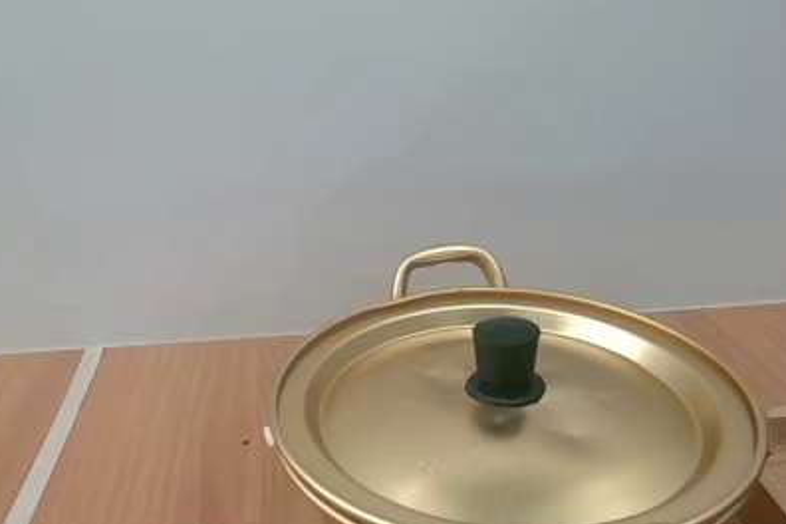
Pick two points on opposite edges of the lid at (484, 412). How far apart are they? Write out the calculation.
Real span ≈ 16.8 cm
Edge pixels: (309, 340), (727, 513)
Span in pixels = √((727 − 309)² + (513 − 340)²) = 452 px
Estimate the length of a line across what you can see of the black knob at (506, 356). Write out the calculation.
Real span ≈ 3.2 cm
Edge pixels: (506, 316), (506, 405)
Span in pixels = 405 − 316 = 89 px
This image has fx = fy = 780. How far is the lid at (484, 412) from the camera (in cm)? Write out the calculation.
Depth = focal length × real span ÷ span in pixels = 780 × 16.8 ÷ 452 = 29.0 cm
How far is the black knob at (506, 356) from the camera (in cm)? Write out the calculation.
Depth = focal length × real span ÷ span in pixels = 780 × 3.2 ÷ 89 = 28.0 cm
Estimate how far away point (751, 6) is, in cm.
39.4
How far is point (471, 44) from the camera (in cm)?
40.8
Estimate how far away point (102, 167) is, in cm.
44.6
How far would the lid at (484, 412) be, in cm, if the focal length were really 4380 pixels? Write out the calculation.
Depth = focal length × real span ÷ span in pixels = 4380 × 16.8 ÷ 452 = 162.8 cm
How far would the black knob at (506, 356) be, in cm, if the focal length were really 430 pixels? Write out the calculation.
Depth = focal length × real span ÷ span in pixels = 430 × 3.2 ÷ 89 = 15.5 cm
